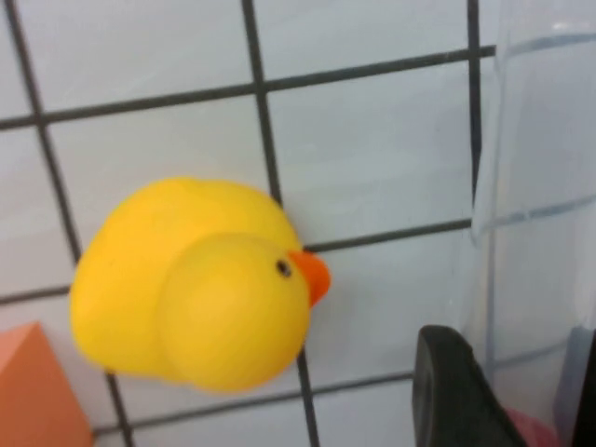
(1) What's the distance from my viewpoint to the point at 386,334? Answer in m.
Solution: Approximately 0.153 m.
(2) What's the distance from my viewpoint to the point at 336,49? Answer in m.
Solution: Approximately 0.128 m.
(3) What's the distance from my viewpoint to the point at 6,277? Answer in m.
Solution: Approximately 0.140 m.
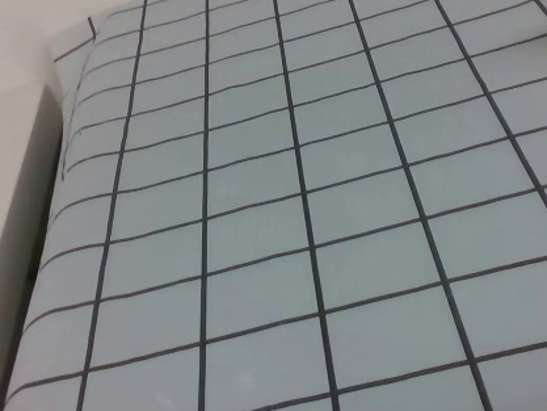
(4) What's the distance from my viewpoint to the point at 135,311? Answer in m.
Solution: Approximately 0.357 m.
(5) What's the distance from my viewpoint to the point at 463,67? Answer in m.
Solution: Approximately 0.429 m.
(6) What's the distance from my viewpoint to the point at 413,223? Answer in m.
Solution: Approximately 0.345 m.
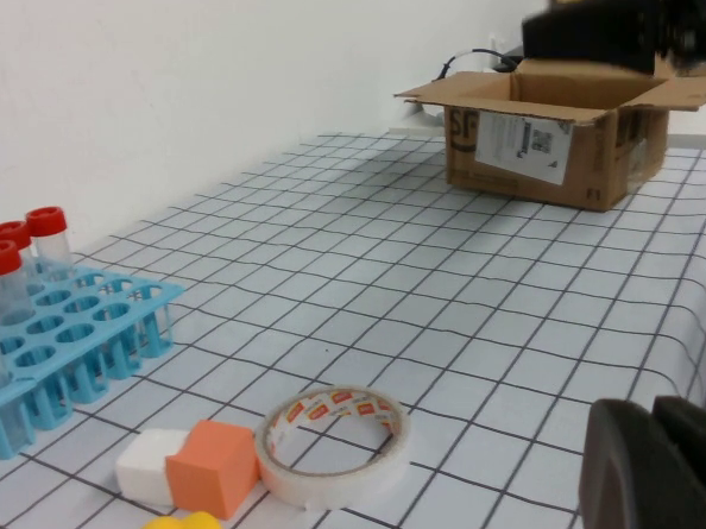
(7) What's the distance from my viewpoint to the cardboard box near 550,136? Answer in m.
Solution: Approximately 0.741 m.
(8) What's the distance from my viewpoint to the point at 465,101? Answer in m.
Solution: Approximately 0.787 m.
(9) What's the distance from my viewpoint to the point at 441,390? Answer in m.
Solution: Approximately 0.481 m.
